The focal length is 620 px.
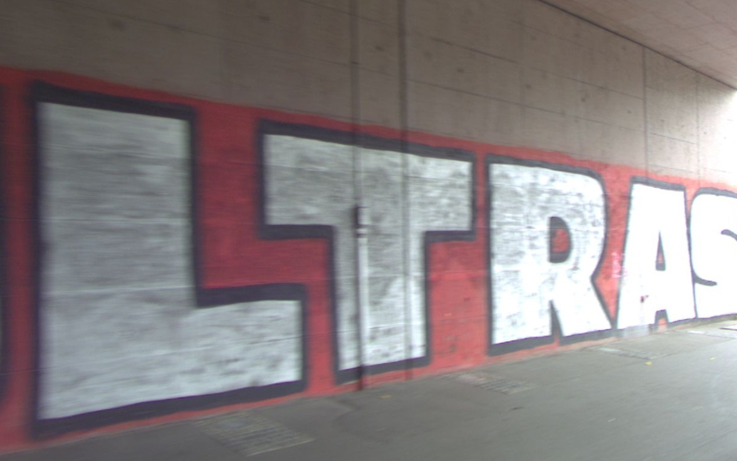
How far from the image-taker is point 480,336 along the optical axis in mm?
7122

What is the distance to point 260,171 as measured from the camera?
5.50 metres

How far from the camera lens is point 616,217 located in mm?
9053

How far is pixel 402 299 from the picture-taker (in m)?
6.46

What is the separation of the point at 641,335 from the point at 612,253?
53.0 inches

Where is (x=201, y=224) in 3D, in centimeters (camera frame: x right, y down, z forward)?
(-136, -4, 520)

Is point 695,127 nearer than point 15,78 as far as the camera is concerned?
No

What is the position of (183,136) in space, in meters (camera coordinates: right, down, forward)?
(-1.48, -0.72, 5.10)

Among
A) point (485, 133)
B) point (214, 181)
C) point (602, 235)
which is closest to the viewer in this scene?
point (214, 181)

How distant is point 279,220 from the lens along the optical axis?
5644 mm

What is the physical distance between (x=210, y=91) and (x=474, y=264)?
11.4 feet

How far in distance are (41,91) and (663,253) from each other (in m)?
9.02

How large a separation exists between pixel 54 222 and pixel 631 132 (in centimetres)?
803

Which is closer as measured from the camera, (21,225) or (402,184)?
(21,225)

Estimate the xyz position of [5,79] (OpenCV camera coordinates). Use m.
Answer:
(-2.44, -0.98, 4.35)

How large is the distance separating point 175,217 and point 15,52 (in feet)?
4.99

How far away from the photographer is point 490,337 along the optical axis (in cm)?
723

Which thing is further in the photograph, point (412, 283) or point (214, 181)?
point (412, 283)

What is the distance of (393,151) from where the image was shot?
647 centimetres

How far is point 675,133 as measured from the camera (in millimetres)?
10324

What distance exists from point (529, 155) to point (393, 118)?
2.19 m

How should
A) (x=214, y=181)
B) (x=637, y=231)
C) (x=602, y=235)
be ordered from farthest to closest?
1. (x=637, y=231)
2. (x=602, y=235)
3. (x=214, y=181)

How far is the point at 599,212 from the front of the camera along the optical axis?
874 centimetres
